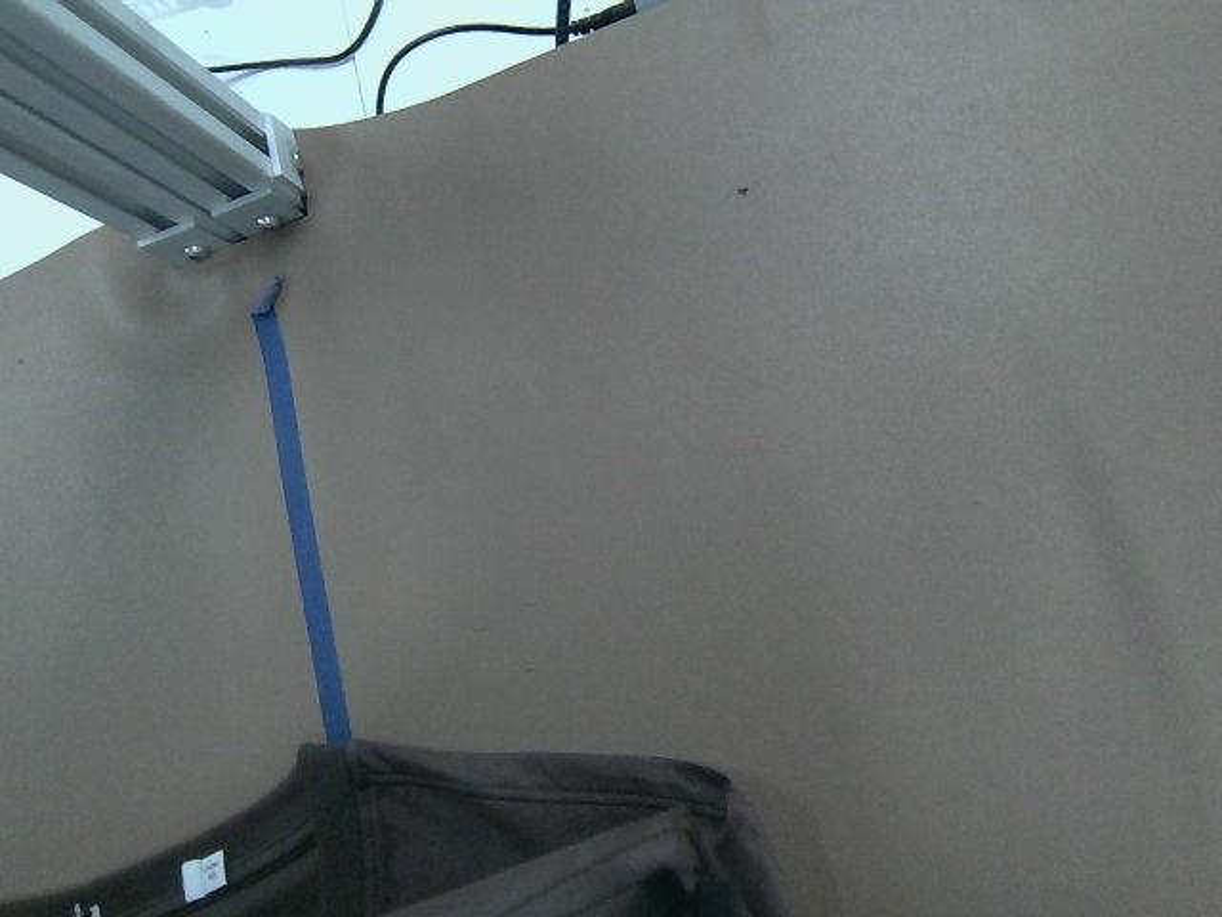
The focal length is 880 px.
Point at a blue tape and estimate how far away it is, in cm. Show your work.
Pixel: (329, 677)
Edges: (266, 291), (335, 744)
Span in the image = sqrt((335 - 266)^2 + (744 - 291)^2) = 458 px
Real span ≈ 17.4 cm
Depth = focal length * real span / span in the image = 880 * 17.4 / 458 = 33.4 cm
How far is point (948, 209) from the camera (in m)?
0.283
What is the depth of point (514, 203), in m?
0.325
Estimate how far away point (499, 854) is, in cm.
28.8
